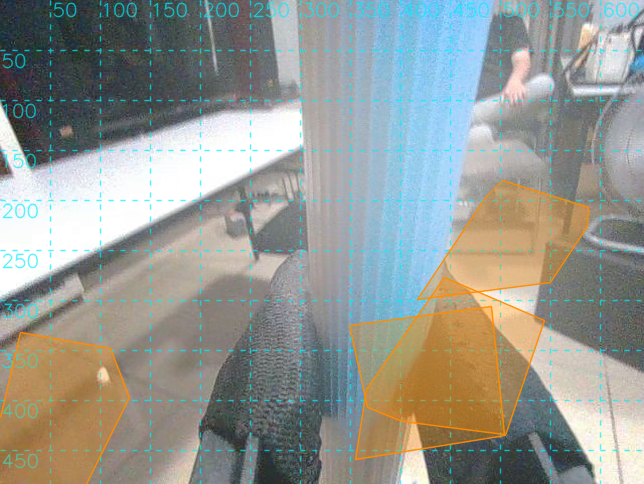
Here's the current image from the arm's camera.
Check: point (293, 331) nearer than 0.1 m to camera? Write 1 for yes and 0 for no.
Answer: 1
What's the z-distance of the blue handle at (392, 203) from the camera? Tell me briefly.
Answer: 0.06 m from the camera.
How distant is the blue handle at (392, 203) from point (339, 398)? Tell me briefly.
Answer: ~0.04 m
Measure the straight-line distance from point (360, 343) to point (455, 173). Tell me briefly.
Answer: ~0.03 m
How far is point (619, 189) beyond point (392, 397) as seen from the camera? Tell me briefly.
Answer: Point (619, 189) is 1.04 m farther back.
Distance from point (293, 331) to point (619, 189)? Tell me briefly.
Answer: Around 1.33 m, point to point.
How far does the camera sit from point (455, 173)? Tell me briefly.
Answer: Maybe 0.06 m.
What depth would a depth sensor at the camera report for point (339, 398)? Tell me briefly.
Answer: Close to 0.07 m.
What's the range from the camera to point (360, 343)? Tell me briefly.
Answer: Somewhere near 0.07 m.
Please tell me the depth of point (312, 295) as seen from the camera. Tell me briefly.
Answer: Roughly 0.07 m from the viewpoint.
